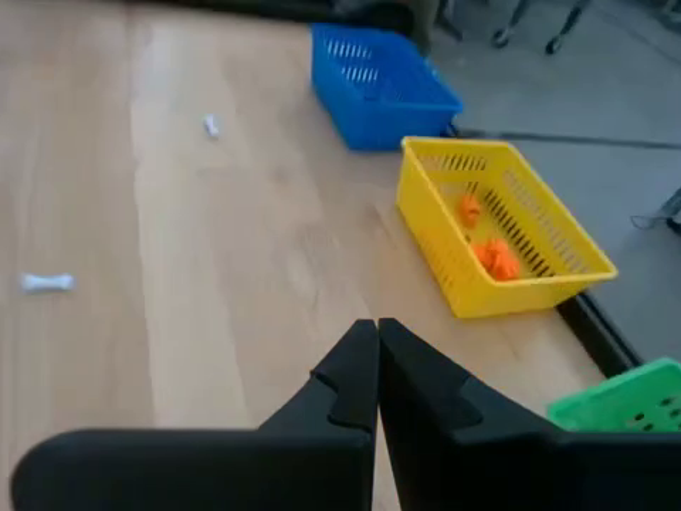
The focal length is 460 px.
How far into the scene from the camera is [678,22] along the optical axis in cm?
502.6

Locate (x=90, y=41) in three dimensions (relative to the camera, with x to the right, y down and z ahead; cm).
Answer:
(-25.5, -21.7, 45.8)

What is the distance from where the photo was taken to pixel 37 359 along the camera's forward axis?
233mm

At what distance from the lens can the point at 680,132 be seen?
320.9cm

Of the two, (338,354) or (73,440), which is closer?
(73,440)

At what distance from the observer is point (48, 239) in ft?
0.941

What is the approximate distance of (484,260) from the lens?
367 mm

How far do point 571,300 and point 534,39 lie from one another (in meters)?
4.168

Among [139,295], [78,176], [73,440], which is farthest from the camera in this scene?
[78,176]

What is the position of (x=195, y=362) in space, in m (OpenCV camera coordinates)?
(-0.082, 0.060, 0.256)

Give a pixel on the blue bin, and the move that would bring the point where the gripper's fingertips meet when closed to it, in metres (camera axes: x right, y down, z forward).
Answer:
(382,85), offset (0.041, -0.219, 0.435)

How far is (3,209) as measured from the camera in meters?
0.293

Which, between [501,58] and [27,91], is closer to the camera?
[27,91]

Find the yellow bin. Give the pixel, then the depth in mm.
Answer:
(504, 229), 409 mm

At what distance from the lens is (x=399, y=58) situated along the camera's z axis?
0.519 m

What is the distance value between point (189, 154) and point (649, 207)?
2.640 meters

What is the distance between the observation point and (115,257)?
29.1 cm

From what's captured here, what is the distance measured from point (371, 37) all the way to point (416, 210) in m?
0.250

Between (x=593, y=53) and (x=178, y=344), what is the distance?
4701 millimetres
